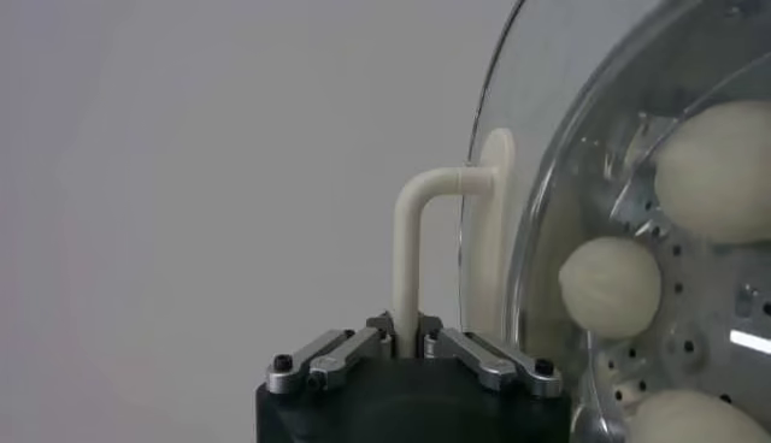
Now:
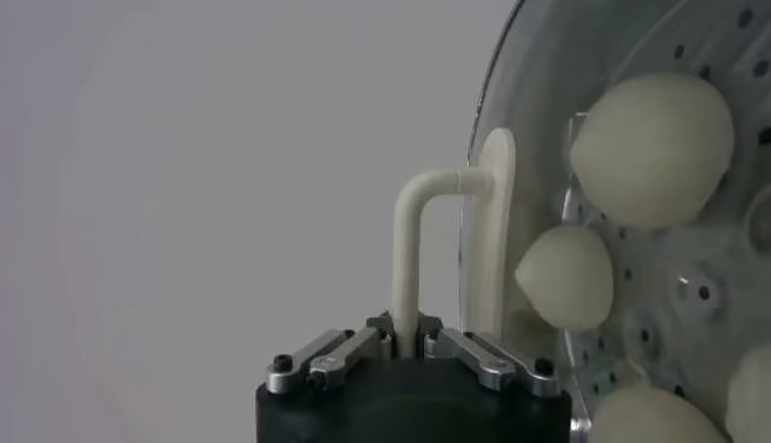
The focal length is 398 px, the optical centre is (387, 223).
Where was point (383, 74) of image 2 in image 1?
[445, 67]
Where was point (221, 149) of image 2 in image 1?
[267, 106]
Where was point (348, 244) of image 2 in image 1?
[373, 226]
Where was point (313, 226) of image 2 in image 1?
[342, 201]
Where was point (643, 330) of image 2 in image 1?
[688, 341]
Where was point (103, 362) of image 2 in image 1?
[92, 297]
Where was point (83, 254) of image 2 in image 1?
[98, 182]
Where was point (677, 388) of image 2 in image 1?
[724, 397]
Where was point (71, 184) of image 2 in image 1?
[103, 108]
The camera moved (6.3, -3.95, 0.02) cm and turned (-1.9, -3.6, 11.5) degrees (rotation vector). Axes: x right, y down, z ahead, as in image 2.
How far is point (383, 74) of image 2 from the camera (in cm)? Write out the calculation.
Same point in image 1: (445, 67)
Lens distortion: small
Without the rotation = (445, 67) rotated by (1.9, 3.6, -11.5) degrees = (437, 39)
Parallax in x = 437 − 383 = 54 px
Pixels from centre = 437 − 387 = 50 px
Depth = (focal length × move right − pixels from centre × move ahead) / parallax = (398 × 6.3 − 50 × 0.02) / 54 = (2507.4 − 1) / 54 = 2506.4 / 54 = 46.4 cm
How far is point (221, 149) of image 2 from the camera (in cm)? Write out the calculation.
Same point in image 1: (267, 106)
Lens distortion: small
Without the rotation = (267, 106) rotated by (1.9, 3.6, -11.5) degrees = (271, 118)
Parallax in x = 271 − 221 = 50 px
Pixels from centre = 271 − 387 = -116 px
Depth = (focal length × move right − pixels from centre × move ahead) / parallax = (398 × 6.3 − (-116) × 0.02) / 50 = (2507.4 − (-2.32)) / 50 = 2509.72 / 50 = 50.2 cm
